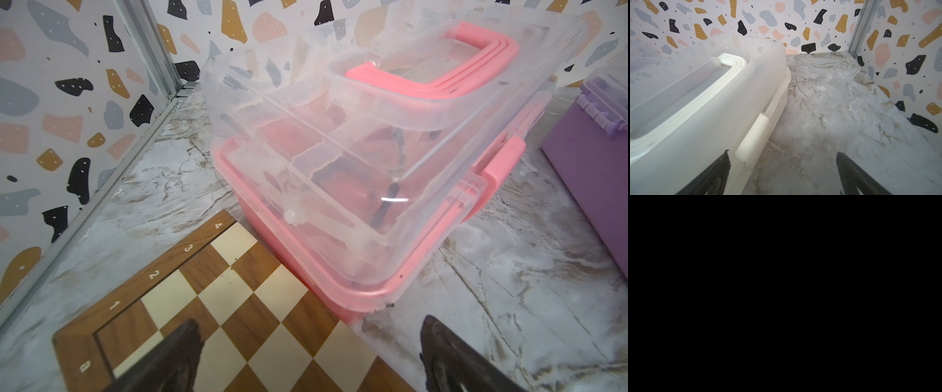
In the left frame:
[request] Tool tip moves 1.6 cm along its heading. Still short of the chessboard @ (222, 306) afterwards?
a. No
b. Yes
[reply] b.
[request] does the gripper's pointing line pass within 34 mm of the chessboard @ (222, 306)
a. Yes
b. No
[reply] b.
